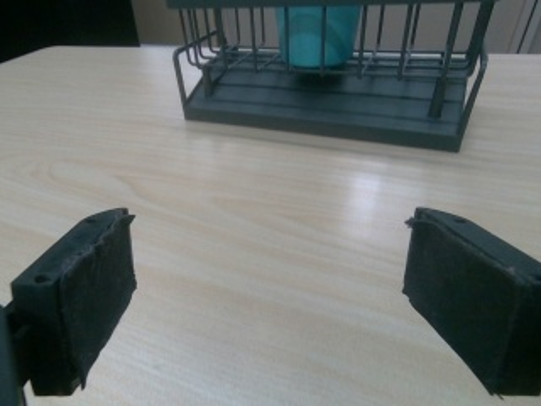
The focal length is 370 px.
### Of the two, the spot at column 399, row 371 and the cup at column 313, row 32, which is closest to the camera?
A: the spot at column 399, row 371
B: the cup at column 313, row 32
A

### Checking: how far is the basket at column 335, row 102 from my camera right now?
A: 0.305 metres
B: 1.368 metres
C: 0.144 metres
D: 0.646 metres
A

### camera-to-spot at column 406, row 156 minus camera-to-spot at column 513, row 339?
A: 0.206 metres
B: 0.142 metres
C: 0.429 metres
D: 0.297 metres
A

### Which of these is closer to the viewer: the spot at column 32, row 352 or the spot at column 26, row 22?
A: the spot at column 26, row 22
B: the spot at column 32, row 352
B

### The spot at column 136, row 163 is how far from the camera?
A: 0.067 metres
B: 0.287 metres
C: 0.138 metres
B

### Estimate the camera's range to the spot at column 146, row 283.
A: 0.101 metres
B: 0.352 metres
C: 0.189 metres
C

